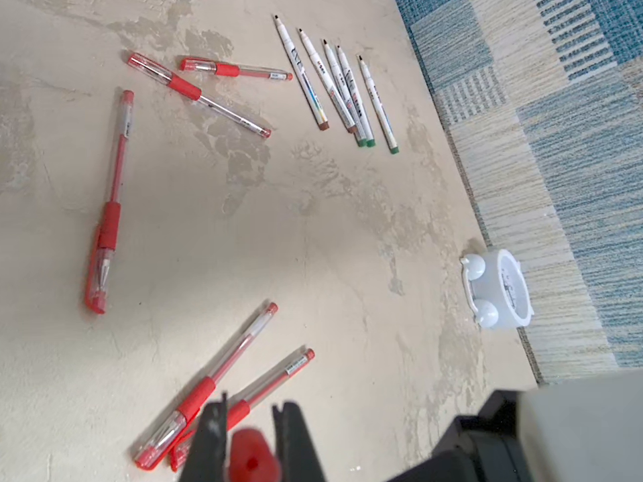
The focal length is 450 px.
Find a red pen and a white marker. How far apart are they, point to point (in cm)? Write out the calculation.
Red pen: pixel (107, 234), depth ≈ 28.7 cm
White marker: pixel (371, 86), depth ≈ 61.3 cm
Difference in the image plane ≈ 29.0 cm
Depth difference = 61.3 - 28.7 = 32.6 cm
Total distance = sqrt(difference in the image plane^2 + depth difference^2) = sqrt(29.0^2 + 32.6^2) = 43.6 cm
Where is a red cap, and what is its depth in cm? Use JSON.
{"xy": [255, 466], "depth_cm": 7.7}
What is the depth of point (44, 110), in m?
0.292
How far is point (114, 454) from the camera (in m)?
0.254
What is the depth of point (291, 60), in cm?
50.7
